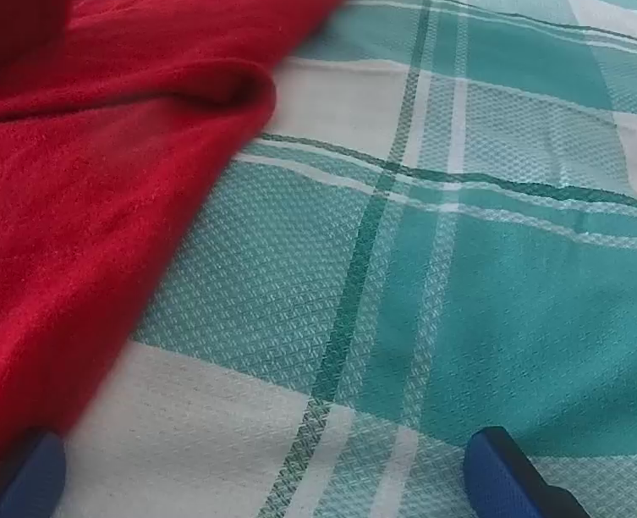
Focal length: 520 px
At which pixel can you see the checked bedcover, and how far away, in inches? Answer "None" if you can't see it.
(509, 259), 5.6 inches
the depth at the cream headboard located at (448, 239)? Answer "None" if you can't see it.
None
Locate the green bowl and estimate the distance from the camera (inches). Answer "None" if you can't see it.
None
